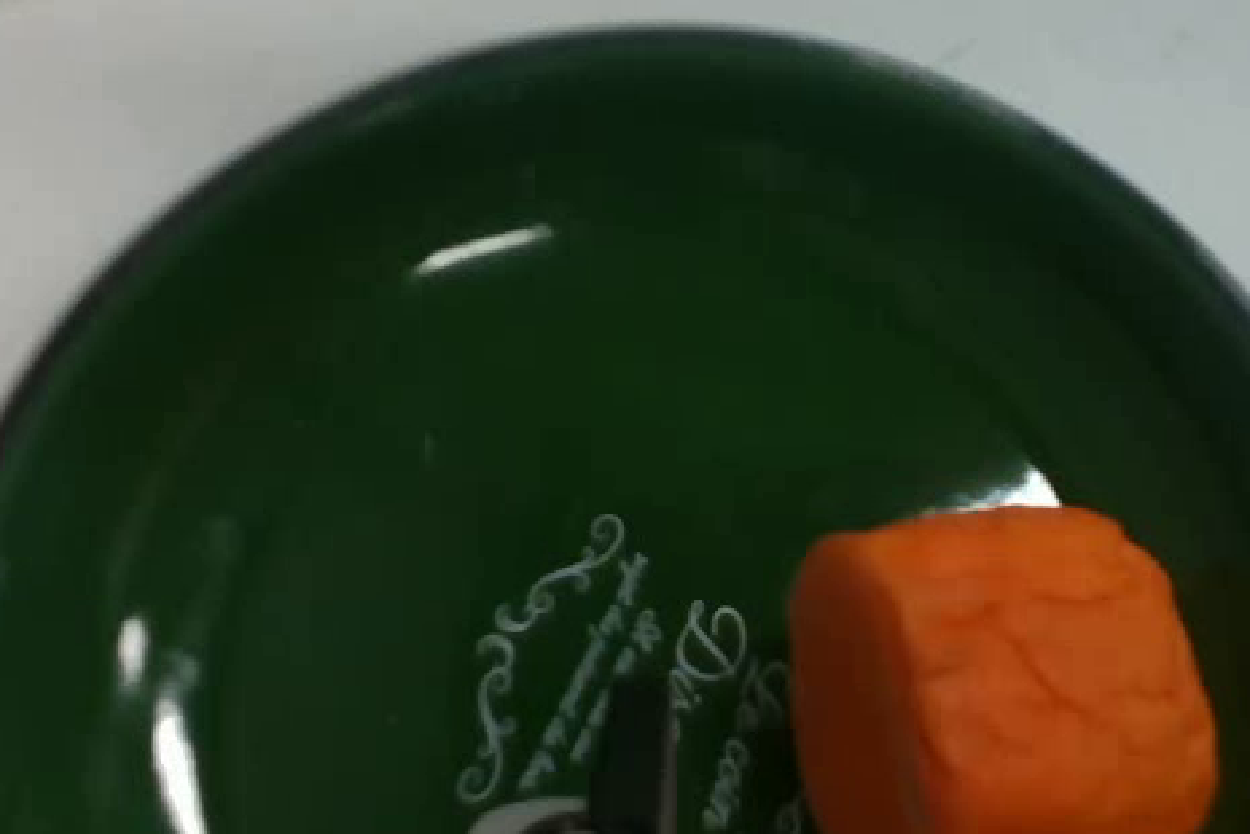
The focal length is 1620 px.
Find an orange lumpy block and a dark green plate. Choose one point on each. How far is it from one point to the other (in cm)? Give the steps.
Orange lumpy block: pixel (1006, 711), depth ≈ 21.9 cm
Dark green plate: pixel (418, 458), depth ≈ 28.1 cm
Gap across the image ≈ 9.8 cm
Depth gap = 28.1 - 21.9 = 6.2 cm
Distance = √(gap across the image² + depth gap²) = √(9.8² + 6.2²) = 11.6 cm
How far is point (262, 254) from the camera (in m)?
0.271
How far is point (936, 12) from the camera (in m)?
0.333
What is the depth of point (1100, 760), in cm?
22.0
